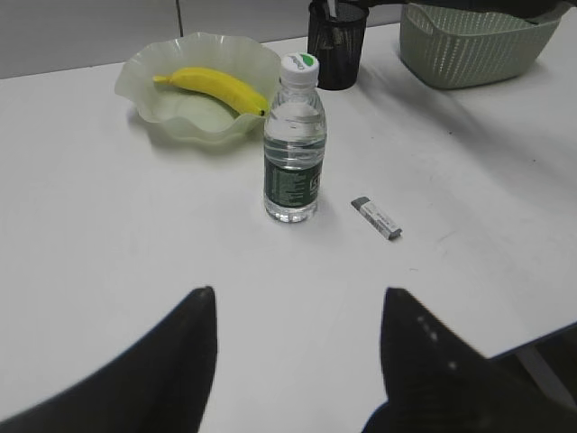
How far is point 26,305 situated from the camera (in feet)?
1.28

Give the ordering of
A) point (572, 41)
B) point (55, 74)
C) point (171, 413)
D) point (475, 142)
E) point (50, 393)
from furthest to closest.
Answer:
1. point (572, 41)
2. point (55, 74)
3. point (475, 142)
4. point (50, 393)
5. point (171, 413)

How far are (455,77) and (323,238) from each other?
0.34 m

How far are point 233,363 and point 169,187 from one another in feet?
0.71

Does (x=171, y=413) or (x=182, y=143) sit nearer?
(x=171, y=413)

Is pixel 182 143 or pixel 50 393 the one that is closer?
pixel 50 393

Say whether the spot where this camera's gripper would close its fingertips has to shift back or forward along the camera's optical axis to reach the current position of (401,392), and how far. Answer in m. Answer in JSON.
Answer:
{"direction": "back", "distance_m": 0.019}

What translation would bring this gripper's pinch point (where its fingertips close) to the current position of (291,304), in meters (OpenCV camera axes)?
(0.000, 0.059, 0.283)

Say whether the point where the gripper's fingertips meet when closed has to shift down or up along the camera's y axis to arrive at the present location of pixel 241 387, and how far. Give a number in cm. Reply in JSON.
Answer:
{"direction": "down", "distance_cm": 11.1}

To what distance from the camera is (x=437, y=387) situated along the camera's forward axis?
79 millimetres

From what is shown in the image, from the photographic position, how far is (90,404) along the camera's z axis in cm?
6.7

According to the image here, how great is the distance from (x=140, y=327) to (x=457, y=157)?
412mm

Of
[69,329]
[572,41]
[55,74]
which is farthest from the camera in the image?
[572,41]

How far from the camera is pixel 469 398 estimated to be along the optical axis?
0.07m

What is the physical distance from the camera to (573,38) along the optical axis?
78.9 cm

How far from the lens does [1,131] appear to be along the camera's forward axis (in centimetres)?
54.7

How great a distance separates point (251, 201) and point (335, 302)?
0.15 m

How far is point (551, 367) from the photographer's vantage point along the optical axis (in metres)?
1.14

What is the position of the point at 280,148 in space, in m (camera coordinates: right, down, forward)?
(-0.007, -0.047, 0.399)

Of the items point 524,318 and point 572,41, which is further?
point 572,41

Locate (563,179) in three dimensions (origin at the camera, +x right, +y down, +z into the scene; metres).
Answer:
(0.328, -0.026, 0.535)

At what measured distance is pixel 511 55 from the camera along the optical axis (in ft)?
2.04

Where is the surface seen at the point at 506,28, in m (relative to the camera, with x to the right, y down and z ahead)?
(0.349, -0.276, 0.718)

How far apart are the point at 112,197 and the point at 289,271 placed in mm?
211

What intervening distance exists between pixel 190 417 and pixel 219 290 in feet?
1.04

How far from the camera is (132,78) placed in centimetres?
56.6

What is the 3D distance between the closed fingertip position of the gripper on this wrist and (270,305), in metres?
0.29
